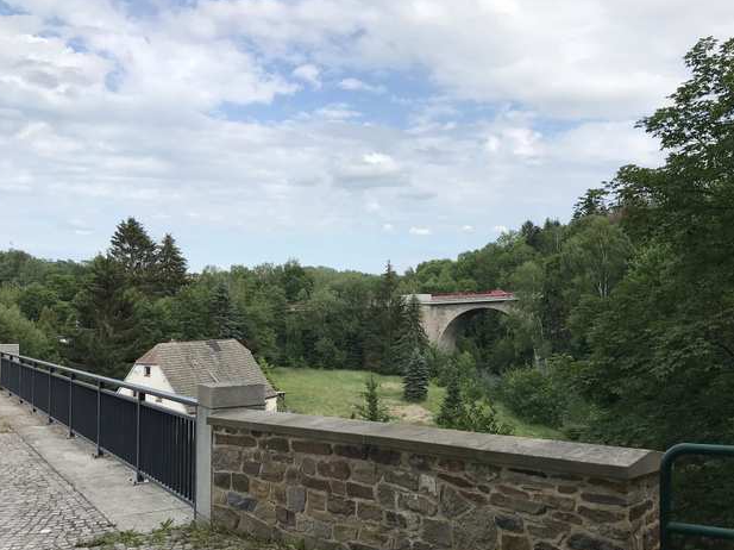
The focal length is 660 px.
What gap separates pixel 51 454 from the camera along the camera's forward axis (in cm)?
859

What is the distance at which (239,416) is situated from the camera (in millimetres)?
5244

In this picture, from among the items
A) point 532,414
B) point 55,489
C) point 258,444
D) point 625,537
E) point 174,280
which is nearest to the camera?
point 625,537

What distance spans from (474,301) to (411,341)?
1075cm

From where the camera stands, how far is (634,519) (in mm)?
3186

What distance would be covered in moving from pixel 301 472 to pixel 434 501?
1.17 meters

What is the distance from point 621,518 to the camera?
315cm

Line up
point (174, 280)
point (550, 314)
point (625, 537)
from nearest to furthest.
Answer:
1. point (625, 537)
2. point (550, 314)
3. point (174, 280)

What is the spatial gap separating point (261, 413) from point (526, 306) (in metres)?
59.8

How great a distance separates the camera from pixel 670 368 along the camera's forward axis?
392 inches

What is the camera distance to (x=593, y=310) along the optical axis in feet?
44.4

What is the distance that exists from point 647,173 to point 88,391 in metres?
9.05

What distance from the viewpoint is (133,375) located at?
111 ft

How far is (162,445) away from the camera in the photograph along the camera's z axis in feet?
21.1

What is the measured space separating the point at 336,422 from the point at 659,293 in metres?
8.58

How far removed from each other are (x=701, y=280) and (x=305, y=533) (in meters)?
8.53

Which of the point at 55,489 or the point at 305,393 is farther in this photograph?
the point at 305,393

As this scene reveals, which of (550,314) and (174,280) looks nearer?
(550,314)

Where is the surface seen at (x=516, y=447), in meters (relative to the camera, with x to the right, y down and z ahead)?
(0.83, 0.96, 3.65)

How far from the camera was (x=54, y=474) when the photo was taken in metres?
7.51

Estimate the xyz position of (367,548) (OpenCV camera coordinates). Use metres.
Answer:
(0.00, 1.77, 4.24)

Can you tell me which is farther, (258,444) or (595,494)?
(258,444)

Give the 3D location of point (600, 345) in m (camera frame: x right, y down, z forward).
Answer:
(4.41, 1.35, 12.53)
